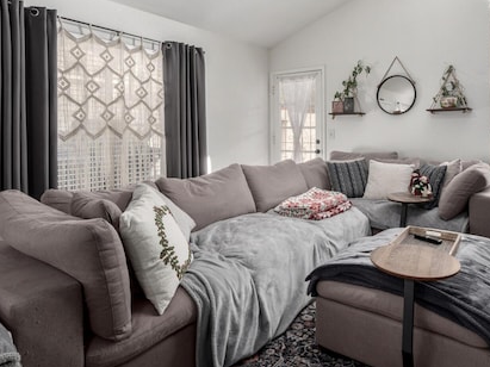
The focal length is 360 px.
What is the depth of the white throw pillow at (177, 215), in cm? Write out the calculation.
Opposite edges: (161, 193), (190, 239)
Actual size ≈ 34.4 cm
Size in pixels = √((190 − 161)² + (239 − 193)²) = 54 px
Distance = focal length × actual size ÷ size in pixels = 360 × 34.4 ÷ 54 = 229.3 cm
